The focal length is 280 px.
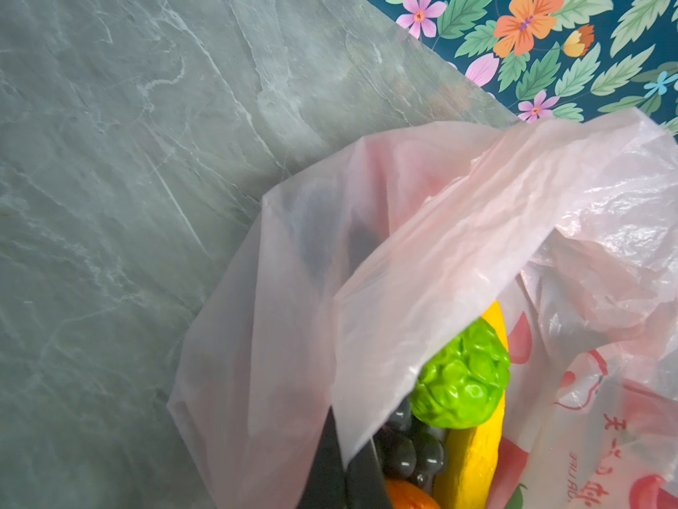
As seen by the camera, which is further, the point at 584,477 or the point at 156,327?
the point at 584,477

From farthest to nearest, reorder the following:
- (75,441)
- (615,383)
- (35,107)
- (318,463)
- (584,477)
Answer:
(615,383)
(584,477)
(35,107)
(75,441)
(318,463)

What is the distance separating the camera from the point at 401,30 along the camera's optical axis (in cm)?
35.1

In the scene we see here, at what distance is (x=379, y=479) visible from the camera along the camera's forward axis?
6.3 cm

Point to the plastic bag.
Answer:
[440,246]

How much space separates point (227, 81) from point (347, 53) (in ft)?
0.45

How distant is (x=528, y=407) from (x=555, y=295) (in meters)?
0.10

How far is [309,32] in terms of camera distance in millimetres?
267

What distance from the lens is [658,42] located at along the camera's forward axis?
0.37m

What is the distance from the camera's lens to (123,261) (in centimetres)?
14.5

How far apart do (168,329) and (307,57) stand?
234 millimetres

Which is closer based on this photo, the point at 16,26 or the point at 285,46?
the point at 16,26

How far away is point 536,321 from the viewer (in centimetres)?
27.6

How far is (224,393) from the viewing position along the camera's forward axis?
0.14 m

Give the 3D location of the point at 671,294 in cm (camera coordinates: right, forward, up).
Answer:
(24.2, 19.8, -2.7)

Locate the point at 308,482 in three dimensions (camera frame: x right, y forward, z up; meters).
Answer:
(-0.007, 0.063, -0.048)

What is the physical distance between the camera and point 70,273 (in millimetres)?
134

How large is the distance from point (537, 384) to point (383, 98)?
29.1 centimetres
